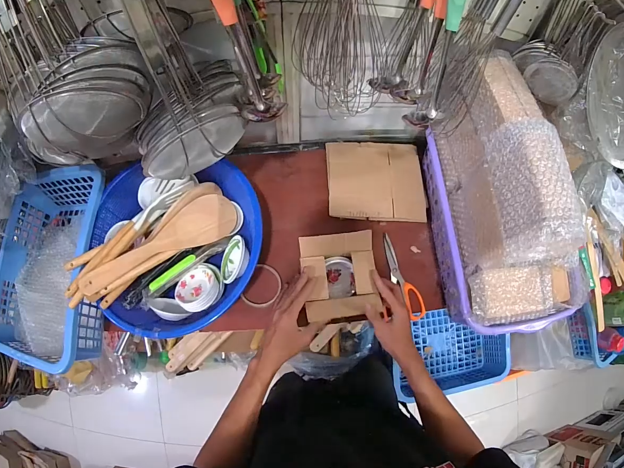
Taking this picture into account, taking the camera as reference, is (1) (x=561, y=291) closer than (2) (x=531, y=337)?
Yes

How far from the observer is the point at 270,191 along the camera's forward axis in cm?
69.6

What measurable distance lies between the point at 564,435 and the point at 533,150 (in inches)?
67.54

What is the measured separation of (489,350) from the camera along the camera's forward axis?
0.987 metres

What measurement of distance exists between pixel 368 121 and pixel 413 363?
54.7 cm

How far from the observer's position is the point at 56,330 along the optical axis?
484mm

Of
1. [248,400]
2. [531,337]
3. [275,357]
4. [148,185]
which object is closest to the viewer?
[248,400]

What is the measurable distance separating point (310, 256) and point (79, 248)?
43.5 cm

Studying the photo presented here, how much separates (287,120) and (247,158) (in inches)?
5.49

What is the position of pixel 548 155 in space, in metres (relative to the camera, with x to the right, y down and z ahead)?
(0.310, -0.105, 0.336)

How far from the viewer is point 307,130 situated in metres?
0.760

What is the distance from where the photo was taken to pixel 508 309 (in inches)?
18.03

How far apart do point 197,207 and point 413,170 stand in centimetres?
45.2

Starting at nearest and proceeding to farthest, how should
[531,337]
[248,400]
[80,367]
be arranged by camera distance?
1. [248,400]
2. [80,367]
3. [531,337]

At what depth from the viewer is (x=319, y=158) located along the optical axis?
0.724 meters

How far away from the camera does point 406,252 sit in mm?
664

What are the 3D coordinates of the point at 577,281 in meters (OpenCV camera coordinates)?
(0.543, 0.093, 0.496)

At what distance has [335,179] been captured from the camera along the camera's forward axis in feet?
2.162

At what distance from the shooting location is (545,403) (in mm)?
1771

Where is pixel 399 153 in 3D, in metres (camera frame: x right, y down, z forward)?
(0.194, -0.179, 0.691)

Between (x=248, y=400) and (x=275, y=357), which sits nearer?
(x=248, y=400)

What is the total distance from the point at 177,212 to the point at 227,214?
0.103 m
